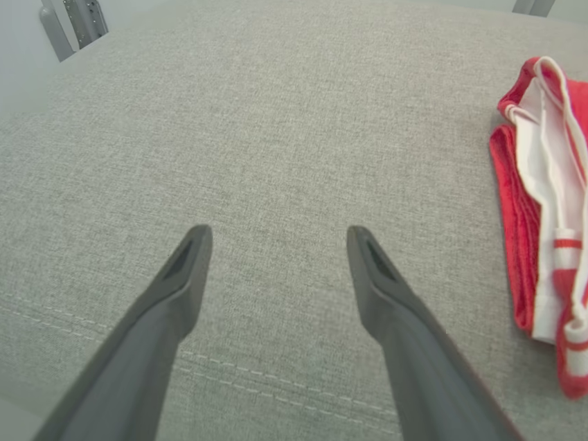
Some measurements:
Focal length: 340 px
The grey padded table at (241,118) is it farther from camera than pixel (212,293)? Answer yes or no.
yes
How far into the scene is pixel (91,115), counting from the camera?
The depth is 21.8 centimeters.
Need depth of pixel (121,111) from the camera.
Depth: 22.1 centimeters.
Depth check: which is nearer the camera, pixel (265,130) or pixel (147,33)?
Pixel (265,130) is nearer.
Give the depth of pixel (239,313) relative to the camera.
Somewhere near 14.9 centimeters.
